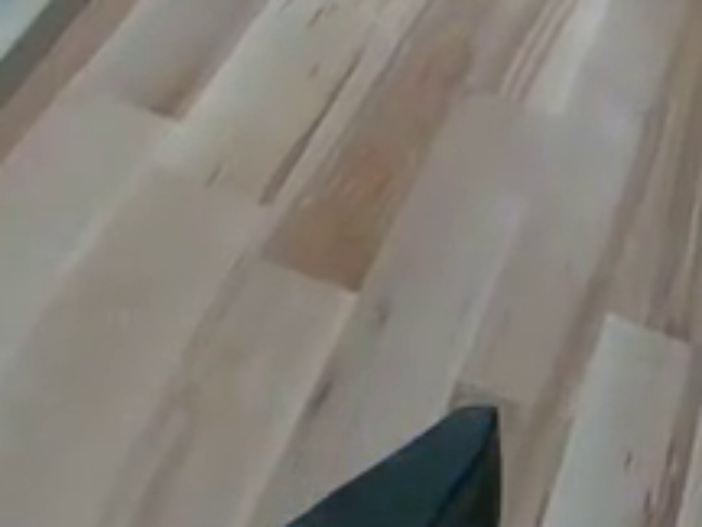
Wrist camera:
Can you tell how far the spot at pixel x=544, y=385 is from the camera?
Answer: Approx. 0.377 m
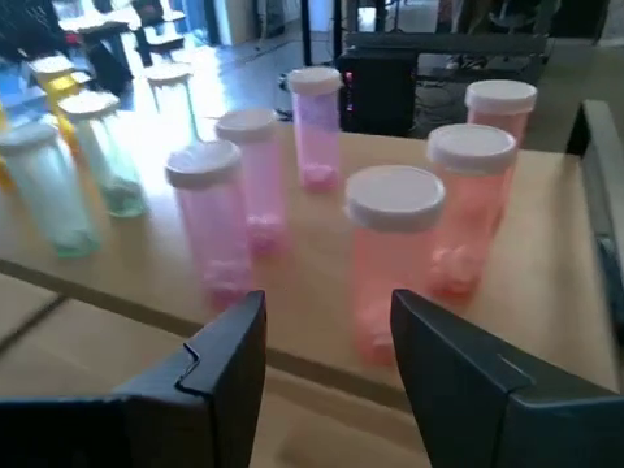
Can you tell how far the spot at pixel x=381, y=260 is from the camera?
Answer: Approx. 0.119 m
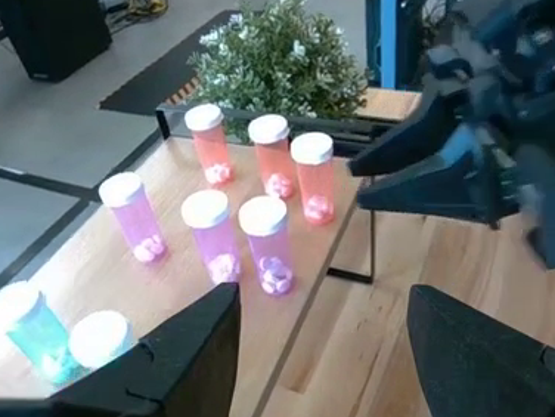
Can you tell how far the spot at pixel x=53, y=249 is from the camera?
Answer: Approx. 1.853 m
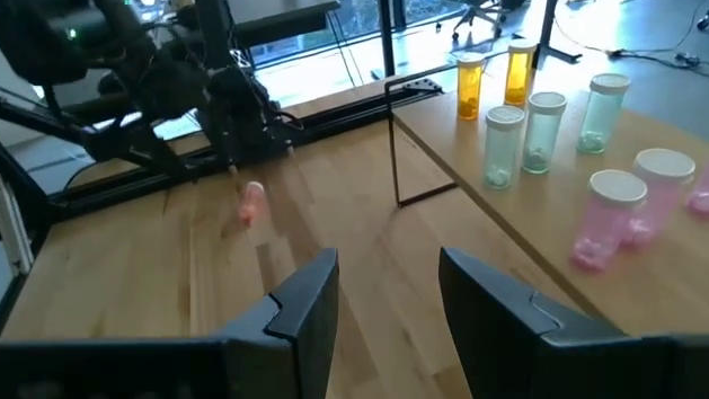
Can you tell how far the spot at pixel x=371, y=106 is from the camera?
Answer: Approx. 0.733 m
